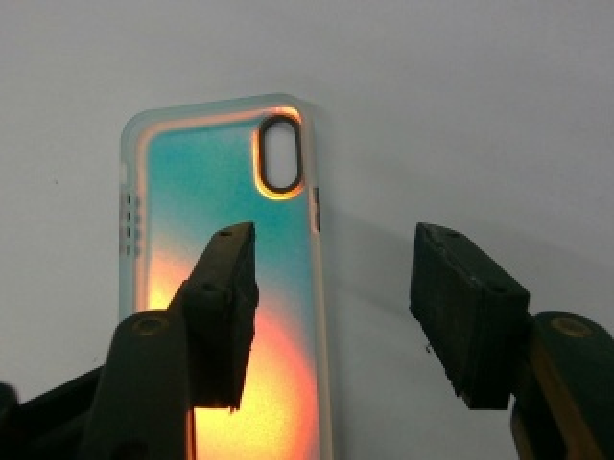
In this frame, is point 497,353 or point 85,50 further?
point 85,50

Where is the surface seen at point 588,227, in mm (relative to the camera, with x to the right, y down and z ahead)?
(94, -1, 141)

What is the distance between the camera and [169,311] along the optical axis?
0.073 meters

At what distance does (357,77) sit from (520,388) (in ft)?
0.402

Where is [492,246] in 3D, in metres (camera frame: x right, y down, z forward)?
(0.063, 0.006, 0.144)

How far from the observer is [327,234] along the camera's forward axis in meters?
0.151

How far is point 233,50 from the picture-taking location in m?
0.165

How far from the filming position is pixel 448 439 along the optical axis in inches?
5.42

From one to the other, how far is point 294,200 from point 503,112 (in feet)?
0.266

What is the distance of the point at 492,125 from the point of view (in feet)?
0.490

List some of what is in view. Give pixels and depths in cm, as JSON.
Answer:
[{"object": "phone case", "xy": [275, 282], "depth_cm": 15.1}]

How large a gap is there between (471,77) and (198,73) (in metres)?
0.104

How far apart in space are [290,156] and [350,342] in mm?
71

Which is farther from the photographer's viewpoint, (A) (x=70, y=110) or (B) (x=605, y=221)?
(A) (x=70, y=110)

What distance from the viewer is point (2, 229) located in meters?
0.168

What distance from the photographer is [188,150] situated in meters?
0.162

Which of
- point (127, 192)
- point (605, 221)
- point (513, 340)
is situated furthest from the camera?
point (127, 192)

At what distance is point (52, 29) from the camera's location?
17.8 centimetres
